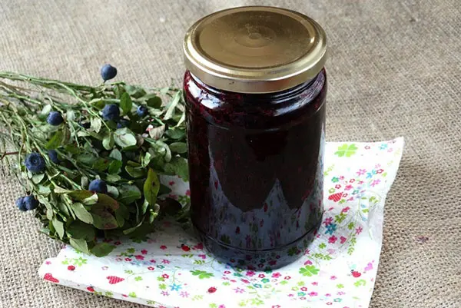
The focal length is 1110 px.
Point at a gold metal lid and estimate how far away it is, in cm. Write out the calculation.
Position in the image: (254, 49)
Endpoints: (184, 49), (325, 48)
Size in the image = sqrt((325 - 184)^2 + (49 - 48)^2) = 141 px
Actual size ≈ 7.1 cm
Depth = focal length * actual size / size in the image = 1110 * 7.1 / 141 = 55.9 cm
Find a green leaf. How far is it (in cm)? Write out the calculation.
Position in the image: (151, 187)
Endpoints: (150, 204), (151, 168)
Size in the image = sqrt((151 - 150)^2 + (204 - 168)^2) = 36 px
Actual size ≈ 2.0 cm
Depth = focal length * actual size / size in the image = 1110 * 2.0 / 36 = 61.7 cm
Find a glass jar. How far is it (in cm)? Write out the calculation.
Position in the image: (255, 134)
Endpoints: (255, 7), (257, 267)
Size in the image = sqrt((257 - 255)^2 + (267 - 7)^2) = 260 px
Actual size ≈ 13.4 cm
Depth = focal length * actual size / size in the image = 1110 * 13.4 / 260 = 57.2 cm
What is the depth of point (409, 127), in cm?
72.9
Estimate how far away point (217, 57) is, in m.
0.550
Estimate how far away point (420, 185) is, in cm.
67.8
